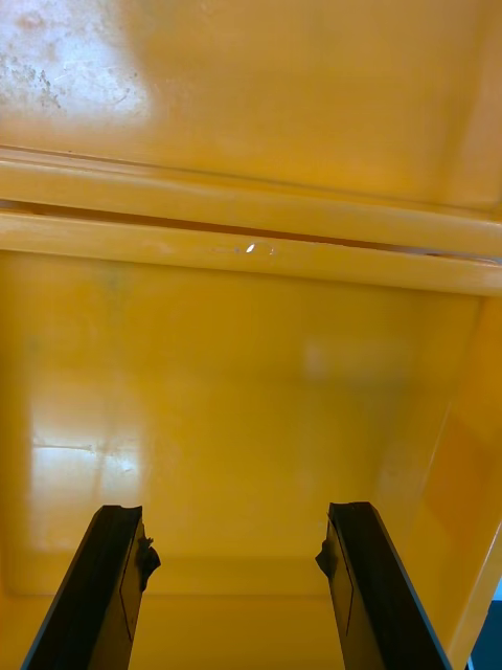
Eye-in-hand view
Could you check which is nearer to the camera, the yellow bin at 251,226 or the spot at 204,653? Answer in a sentence. Depth-wise, of the yellow bin at 251,226 and the spot at 204,653, the nearer is the yellow bin at 251,226.
So how far away from us is the spot at 104,74 in this picture? Answer in a sentence. The distance from the camera to the spot at 104,74 comes out to 0.198m.
What distance is the spot at 114,318 from the camera at? Answer in a sentence. From the viewpoint of this photo, the spot at 114,318 is 0.238m away.
From the camera's point of view, is the spot at 316,141 or the spot at 232,500 farther away? Answer in a sentence. Of the spot at 232,500 and the spot at 316,141, the one farther from the camera is the spot at 232,500.
How far off is the spot at 413,376 from whoever took this picture? Answer in a sentence. The range from the camera to the spot at 413,376 is 0.266m.
Compute the depth of the spot at 402,446 in camera coordinates. Answer in a sentence. The spot at 402,446 has a depth from the camera of 0.284m.
Find the real distance, not the image one, between the spot at 413,376 and the yellow bin at 251,226. Answer in a sentence. The segment joining the spot at 413,376 and the yellow bin at 251,226 has a length of 0.164m.
